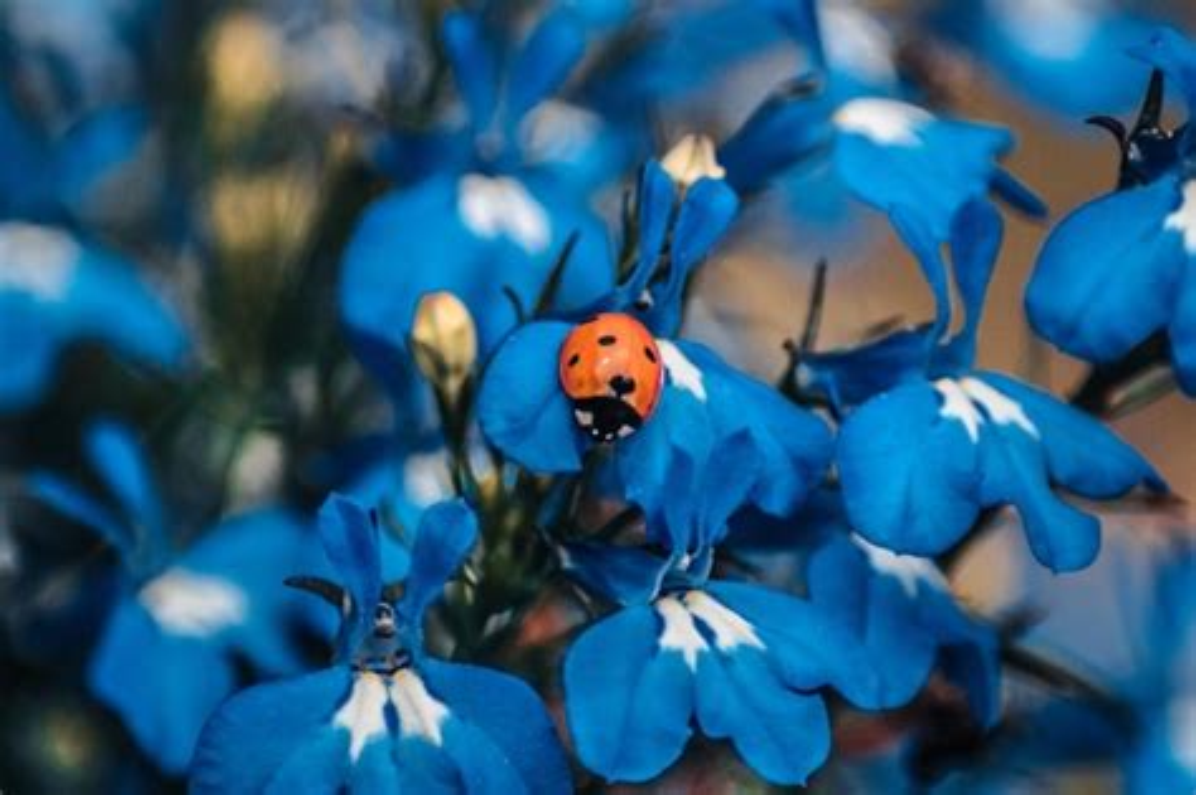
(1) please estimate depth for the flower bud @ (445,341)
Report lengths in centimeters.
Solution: It's about 19.0 cm away.
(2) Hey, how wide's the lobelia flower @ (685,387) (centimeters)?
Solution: I'd say 1.6 cm.
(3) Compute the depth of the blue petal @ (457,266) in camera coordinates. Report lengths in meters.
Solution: 0.207 m, roughly.
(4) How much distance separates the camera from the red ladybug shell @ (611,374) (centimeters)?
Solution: Roughly 17.2 cm.
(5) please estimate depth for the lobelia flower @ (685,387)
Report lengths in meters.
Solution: The camera is 0.181 m from the lobelia flower @ (685,387).
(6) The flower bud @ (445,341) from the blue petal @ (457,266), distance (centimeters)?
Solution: 1.8 cm
